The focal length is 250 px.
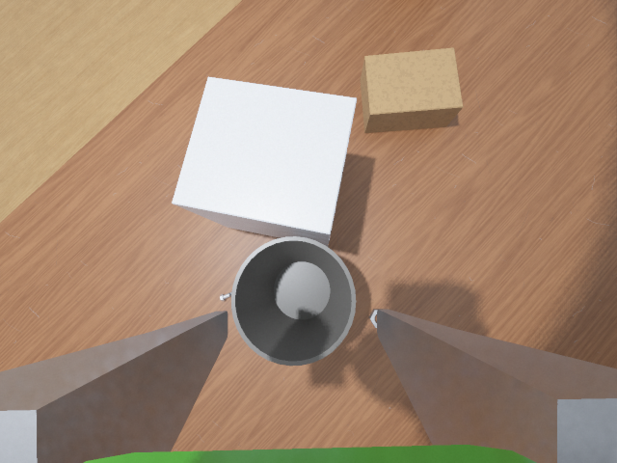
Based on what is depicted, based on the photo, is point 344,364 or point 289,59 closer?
point 344,364

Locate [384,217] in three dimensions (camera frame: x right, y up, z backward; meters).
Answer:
(0.078, 0.014, -0.256)

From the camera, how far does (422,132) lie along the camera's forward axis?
26.7cm

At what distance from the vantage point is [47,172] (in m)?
1.349

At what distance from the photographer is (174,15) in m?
1.449

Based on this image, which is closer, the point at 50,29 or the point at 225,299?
the point at 225,299

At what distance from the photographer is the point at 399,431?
0.743ft

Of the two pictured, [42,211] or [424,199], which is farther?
[42,211]

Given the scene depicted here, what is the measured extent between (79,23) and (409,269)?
7.535ft

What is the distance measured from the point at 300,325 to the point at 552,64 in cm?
38.2

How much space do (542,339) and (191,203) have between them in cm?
32.3

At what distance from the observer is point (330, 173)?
0.164 metres

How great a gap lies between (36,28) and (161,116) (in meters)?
2.185

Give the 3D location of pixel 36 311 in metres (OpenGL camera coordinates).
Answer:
(-0.289, -0.084, -0.265)

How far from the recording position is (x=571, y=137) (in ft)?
0.841

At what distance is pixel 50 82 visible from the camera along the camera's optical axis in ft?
4.706

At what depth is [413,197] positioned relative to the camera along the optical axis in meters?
0.258
